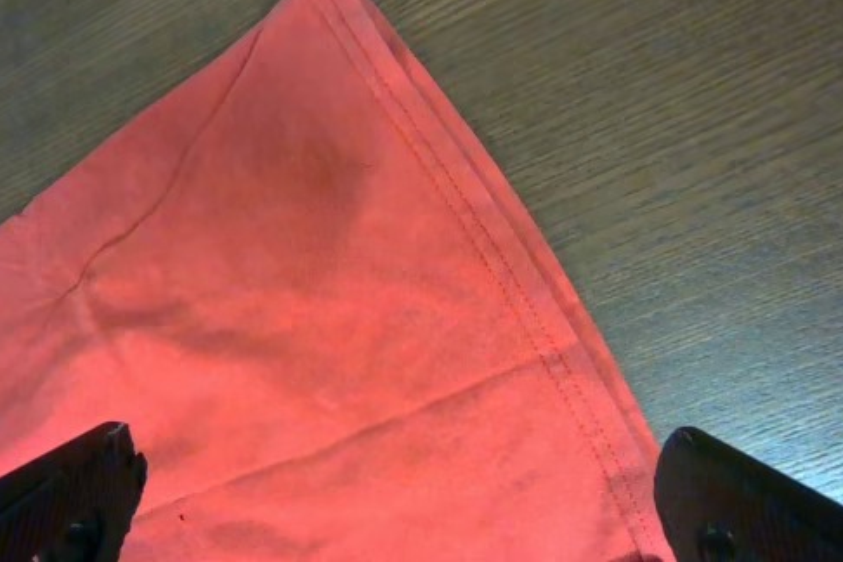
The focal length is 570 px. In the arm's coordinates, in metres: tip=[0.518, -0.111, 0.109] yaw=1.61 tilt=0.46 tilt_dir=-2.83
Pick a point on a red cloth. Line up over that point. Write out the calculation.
Red cloth: pixel (276, 290)
Spot straight below the gripper: (439, 349)
Offset right in the picture ≈ -0.062 m
Offset up in the picture ≈ 0.020 m
Picture right, in the arm's axes = (cos(yaw), sin(yaw)) = (cos(1.61), sin(1.61)) = (-0.039, 0.999)
Picture up, in the arm's axes = (-sin(yaw), cos(yaw)) = (-0.999, -0.039)
Move = offset right × picture right + offset up × picture up = -0.062 × (-0.039, 0.999) + 0.020 × (-0.999, -0.039) = (-0.018, -0.063) m
New position = tip + move = (0.518, -0.111) + (-0.018, -0.063) = (0.500, -0.174) m
Length of the move = √((-0.018)² + (-0.063)²) = 0.066 m
Lined up already (within 0.02 m)? 0.066 ≥ 0.02, so no
